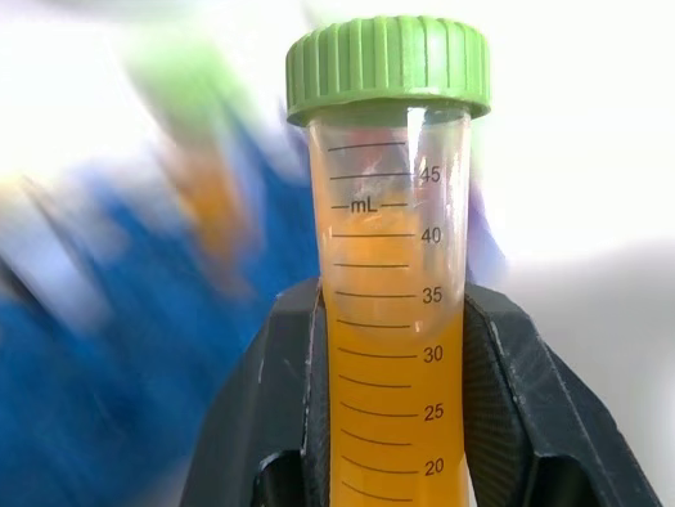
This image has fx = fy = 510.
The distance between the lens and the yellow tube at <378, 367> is 8.2 centimeters.
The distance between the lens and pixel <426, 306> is 8.1 centimeters.
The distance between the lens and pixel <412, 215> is 7.8 centimeters.
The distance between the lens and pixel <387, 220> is 7.8 centimeters.
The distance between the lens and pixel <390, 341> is 8.1 centimeters.
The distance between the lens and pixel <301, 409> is 6.3 centimeters.
